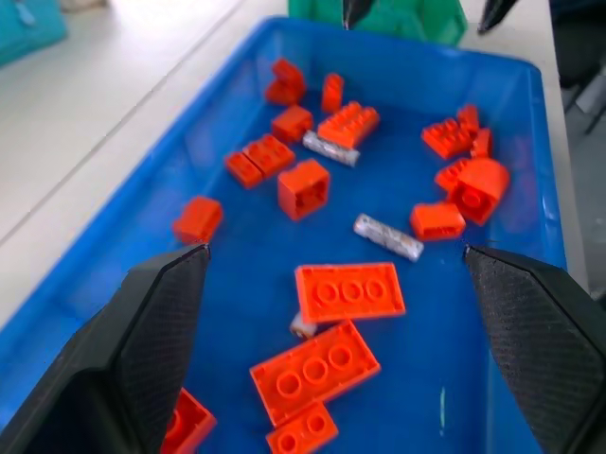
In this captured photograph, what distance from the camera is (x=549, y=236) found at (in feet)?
0.60

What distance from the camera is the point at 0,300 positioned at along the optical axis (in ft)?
0.70

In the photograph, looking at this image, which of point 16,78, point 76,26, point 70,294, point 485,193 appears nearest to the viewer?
point 70,294

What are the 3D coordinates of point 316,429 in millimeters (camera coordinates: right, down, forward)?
(6, 88, 162)

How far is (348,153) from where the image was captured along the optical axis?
0.28 metres

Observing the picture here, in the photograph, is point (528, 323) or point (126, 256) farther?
point (126, 256)

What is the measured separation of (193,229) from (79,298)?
0.243 feet

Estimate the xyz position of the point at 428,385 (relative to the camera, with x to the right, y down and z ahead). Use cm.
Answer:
(6.5, 8.1, 19.0)

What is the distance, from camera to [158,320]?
0.219ft

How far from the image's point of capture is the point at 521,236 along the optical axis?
20.4cm

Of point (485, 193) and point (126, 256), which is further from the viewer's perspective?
point (485, 193)

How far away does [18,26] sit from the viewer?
1.198 feet

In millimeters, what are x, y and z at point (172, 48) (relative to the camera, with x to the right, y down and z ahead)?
(-141, -198, 403)

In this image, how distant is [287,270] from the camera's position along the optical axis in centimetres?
22.9

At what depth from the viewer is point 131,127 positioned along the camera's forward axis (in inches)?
12.41

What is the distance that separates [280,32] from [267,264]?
213 millimetres

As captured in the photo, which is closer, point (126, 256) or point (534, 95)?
point (126, 256)

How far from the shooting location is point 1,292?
21.9cm

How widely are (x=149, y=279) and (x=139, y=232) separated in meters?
0.15

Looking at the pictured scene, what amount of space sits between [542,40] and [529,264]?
0.49 metres

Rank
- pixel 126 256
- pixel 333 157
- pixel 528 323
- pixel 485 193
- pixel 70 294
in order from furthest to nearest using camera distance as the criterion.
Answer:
1. pixel 333 157
2. pixel 485 193
3. pixel 126 256
4. pixel 70 294
5. pixel 528 323

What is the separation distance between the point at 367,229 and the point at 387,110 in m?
0.14

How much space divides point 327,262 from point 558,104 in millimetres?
298
